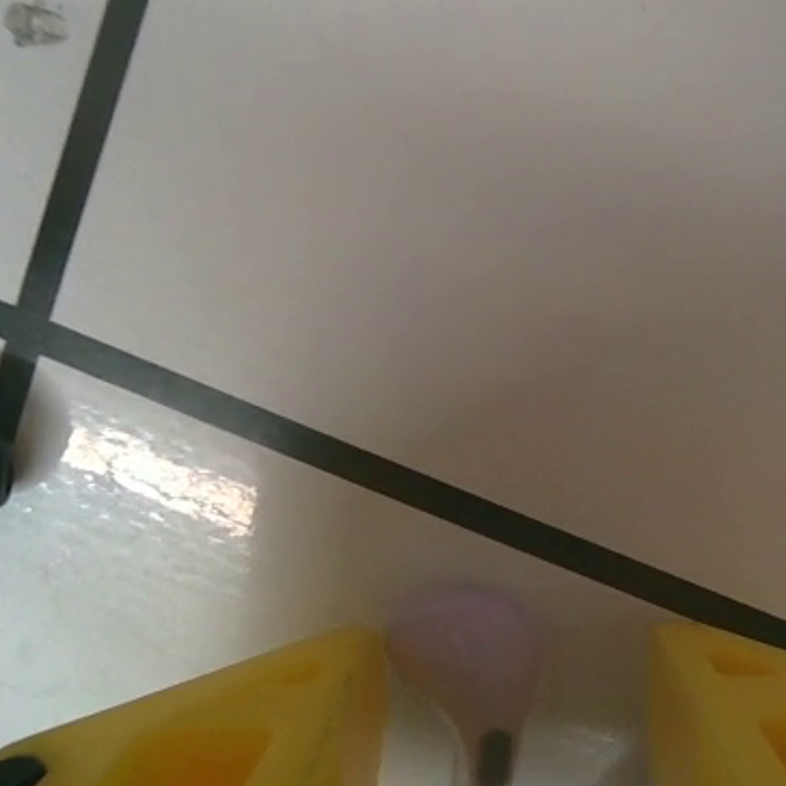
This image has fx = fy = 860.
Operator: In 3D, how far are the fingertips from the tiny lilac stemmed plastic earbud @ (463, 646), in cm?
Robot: 0.6 centimeters
